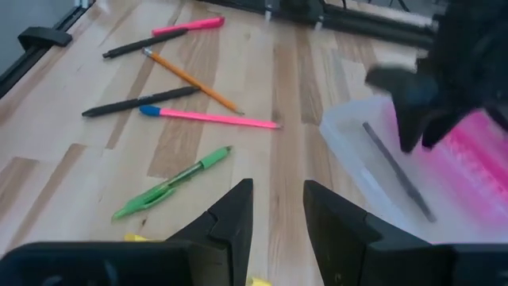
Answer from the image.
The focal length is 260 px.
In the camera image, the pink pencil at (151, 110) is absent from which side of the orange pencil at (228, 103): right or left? right
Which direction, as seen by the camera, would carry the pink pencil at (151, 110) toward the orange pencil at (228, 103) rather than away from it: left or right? right
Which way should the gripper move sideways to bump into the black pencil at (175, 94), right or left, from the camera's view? left
